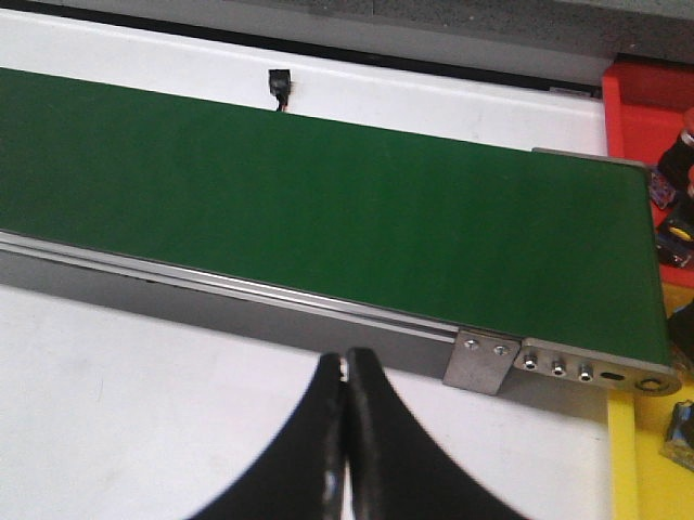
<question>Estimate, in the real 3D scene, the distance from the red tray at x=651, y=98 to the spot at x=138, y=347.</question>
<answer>48.9 cm</answer>
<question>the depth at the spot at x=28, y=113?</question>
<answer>40.1 cm</answer>
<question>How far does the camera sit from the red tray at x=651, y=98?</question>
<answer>49.8 cm</answer>
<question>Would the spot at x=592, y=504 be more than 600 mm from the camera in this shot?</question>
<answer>no</answer>
